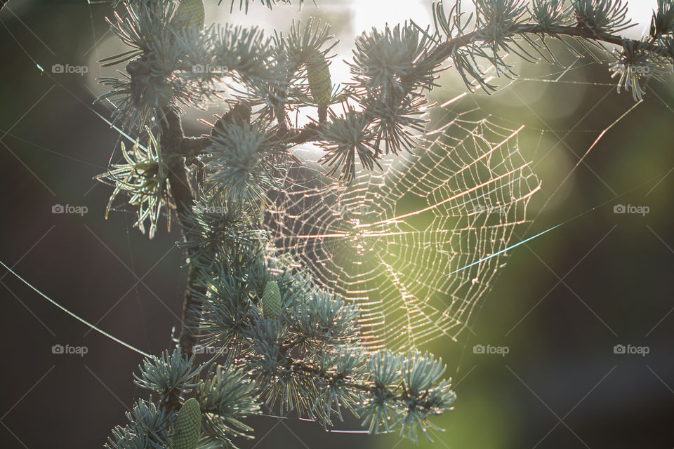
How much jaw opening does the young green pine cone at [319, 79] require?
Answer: 1.5 centimetres.
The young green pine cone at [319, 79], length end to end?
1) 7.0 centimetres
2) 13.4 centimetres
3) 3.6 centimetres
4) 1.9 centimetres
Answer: 3) 3.6 centimetres
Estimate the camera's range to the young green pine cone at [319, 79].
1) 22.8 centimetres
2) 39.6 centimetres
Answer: 2) 39.6 centimetres
